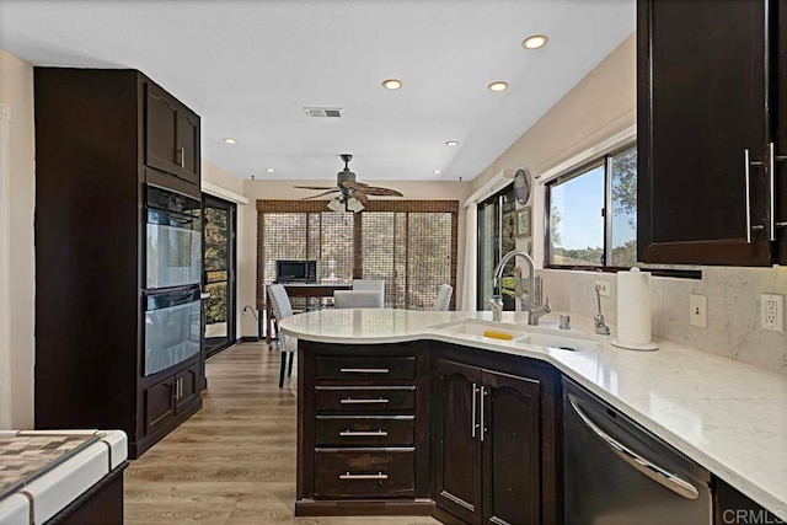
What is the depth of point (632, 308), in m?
1.69
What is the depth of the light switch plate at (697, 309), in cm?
166.1
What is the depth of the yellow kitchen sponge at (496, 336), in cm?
224.8
